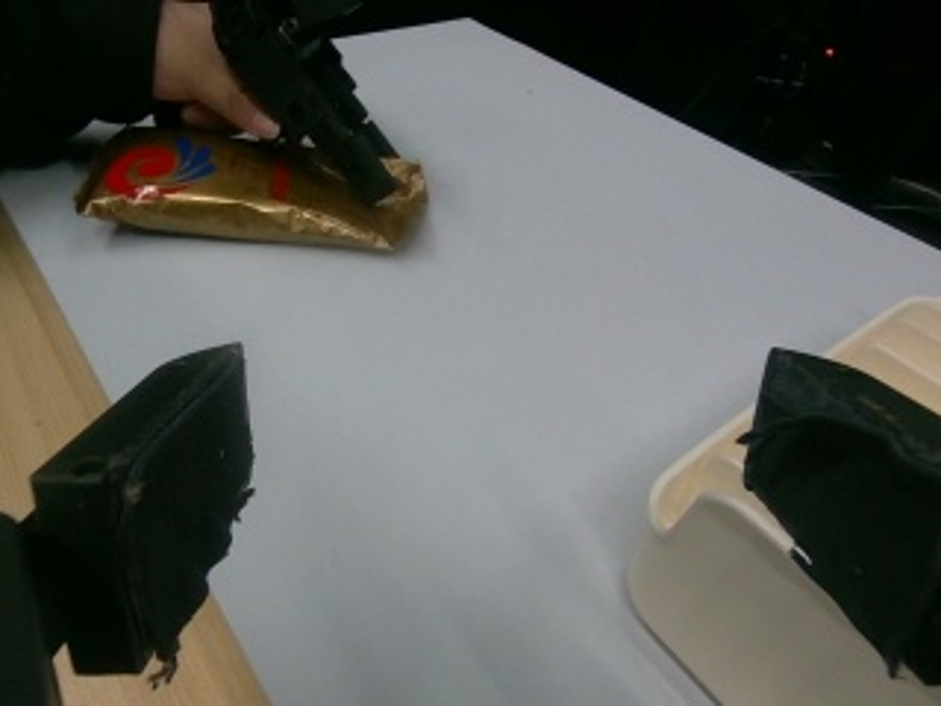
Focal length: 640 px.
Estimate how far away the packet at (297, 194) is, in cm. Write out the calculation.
True span ~ 19.2 cm
Edge pixels: (89, 171), (422, 208)
Span in pixels = sqrt((422 - 89)**2 + (208 - 171)**2) = 335 px
Distance from the camera = focal length * true span / span in pixels = 640 * 19.2 / 335 = 36.7 cm
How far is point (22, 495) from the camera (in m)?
0.26
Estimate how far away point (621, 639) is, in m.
0.22
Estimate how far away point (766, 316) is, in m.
0.36
